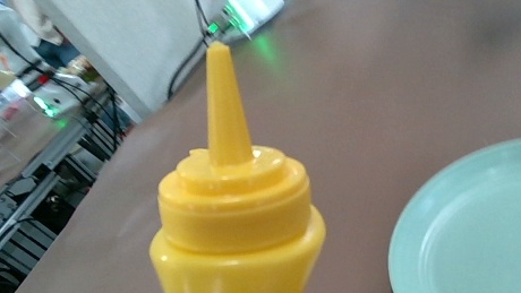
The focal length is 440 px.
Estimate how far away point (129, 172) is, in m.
0.844
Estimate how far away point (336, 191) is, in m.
0.487
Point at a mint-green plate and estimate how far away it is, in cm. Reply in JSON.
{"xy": [520, 256], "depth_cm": 31.8}
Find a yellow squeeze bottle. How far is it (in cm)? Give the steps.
Location: (238, 240)
Opposite edges: (161, 229), (308, 275)
Apparent span = sqrt((308 - 161)^2 + (275 - 229)^2) = 154 px
True span ≈ 3.7 cm
Depth = focal length * true span / apparent span = 440 * 3.7 / 154 = 10.6 cm
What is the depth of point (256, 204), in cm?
9.9
